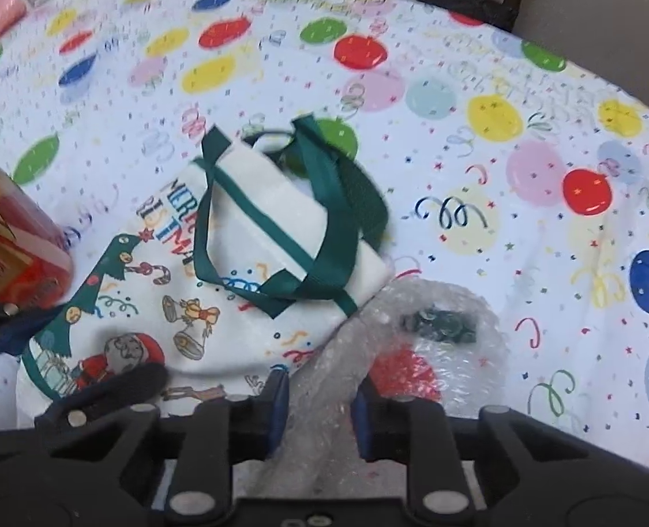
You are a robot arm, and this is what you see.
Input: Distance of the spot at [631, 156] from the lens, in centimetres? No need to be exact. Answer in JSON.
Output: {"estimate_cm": 25}
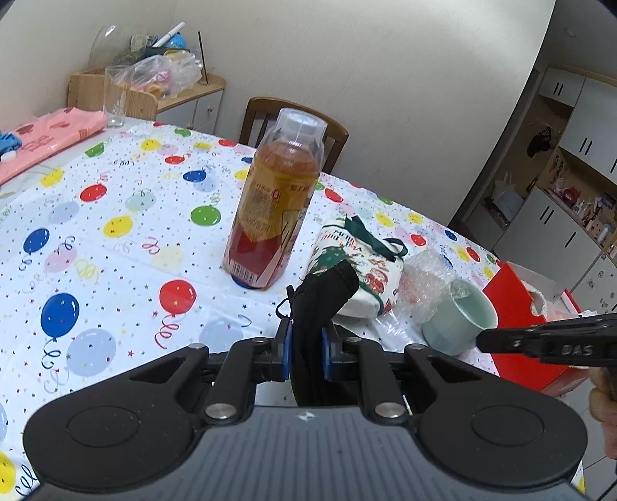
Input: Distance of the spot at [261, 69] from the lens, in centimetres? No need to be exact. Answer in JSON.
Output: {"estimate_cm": 104}
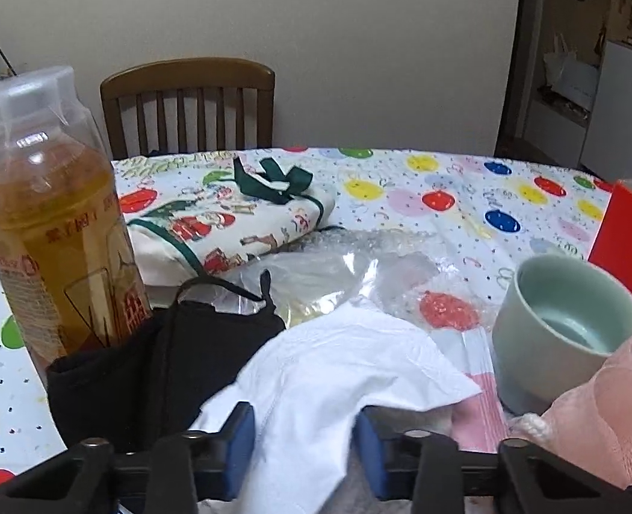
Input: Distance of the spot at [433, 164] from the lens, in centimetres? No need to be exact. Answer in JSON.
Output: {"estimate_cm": 56}
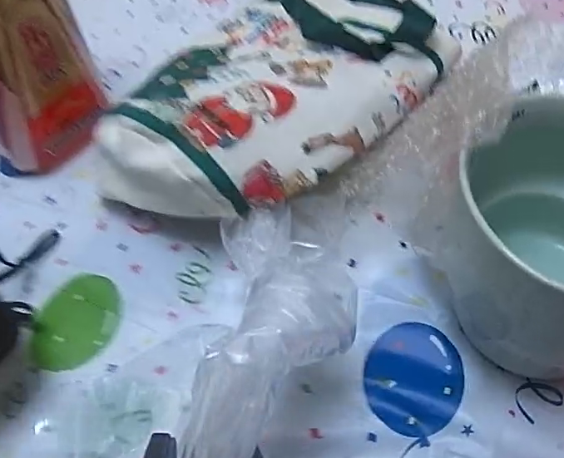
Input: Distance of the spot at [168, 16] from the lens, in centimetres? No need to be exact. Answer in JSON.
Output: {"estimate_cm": 40}
